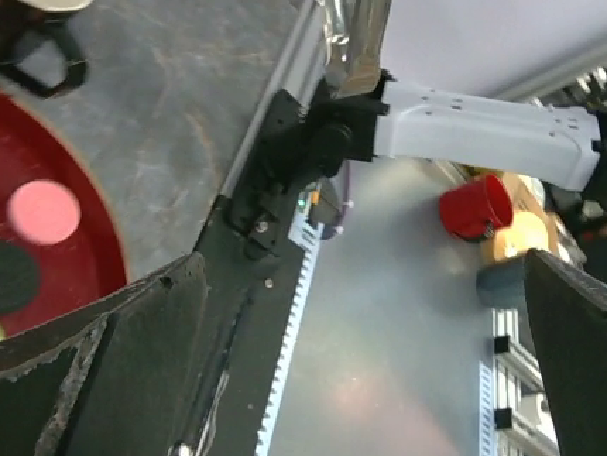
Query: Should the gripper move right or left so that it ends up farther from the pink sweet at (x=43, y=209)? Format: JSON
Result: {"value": "right"}
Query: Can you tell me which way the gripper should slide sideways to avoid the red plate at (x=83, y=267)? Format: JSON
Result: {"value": "right"}
